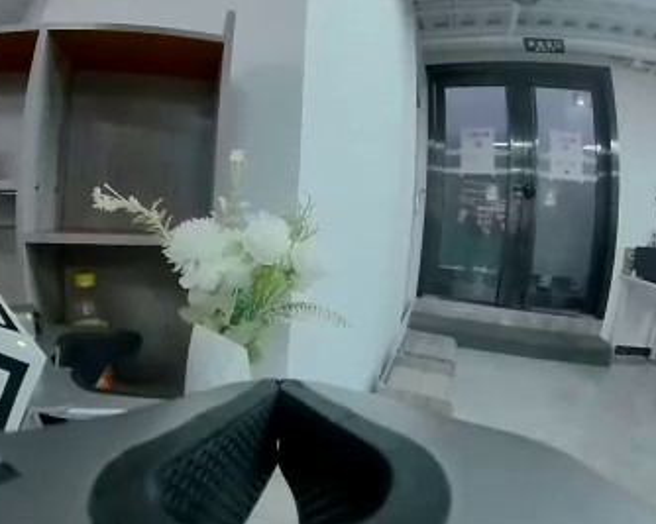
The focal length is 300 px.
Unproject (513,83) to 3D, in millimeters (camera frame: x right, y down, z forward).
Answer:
(1891, -1708, 2453)

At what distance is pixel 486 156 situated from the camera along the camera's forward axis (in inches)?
104.87

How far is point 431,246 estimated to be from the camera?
295.1 centimetres

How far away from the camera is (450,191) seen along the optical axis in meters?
2.824

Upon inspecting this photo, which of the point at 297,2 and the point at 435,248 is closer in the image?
the point at 297,2

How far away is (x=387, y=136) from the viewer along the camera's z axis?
106.4cm

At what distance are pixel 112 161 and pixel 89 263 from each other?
17.7 centimetres

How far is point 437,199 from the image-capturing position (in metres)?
2.879

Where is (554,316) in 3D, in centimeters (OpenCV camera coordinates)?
(215.2, 54.0, 251.9)

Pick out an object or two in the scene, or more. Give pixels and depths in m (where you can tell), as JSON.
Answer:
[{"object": "sign", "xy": [543, 48]}, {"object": "door", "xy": [521, 189], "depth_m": 2.586}]

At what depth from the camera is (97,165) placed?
0.380m

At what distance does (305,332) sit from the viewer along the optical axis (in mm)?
560

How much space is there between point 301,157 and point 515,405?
6.766 ft

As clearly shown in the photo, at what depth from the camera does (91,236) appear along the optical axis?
295 millimetres

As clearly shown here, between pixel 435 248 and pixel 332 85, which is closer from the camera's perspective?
pixel 332 85

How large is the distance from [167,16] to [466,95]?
9.764 feet

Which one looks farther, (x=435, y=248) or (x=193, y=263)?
(x=435, y=248)

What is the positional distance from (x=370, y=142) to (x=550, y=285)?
2.739 metres
